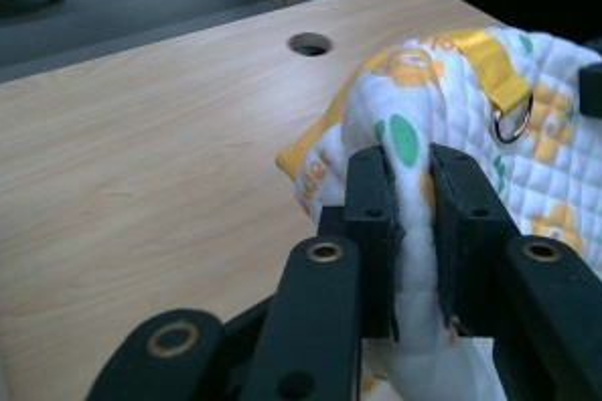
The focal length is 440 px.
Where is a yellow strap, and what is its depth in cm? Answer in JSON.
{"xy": [507, 90], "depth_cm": 16.4}
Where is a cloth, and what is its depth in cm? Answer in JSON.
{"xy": [572, 177], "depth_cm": 18.0}
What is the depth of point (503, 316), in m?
0.075
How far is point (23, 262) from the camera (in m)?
0.275
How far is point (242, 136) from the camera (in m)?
0.376
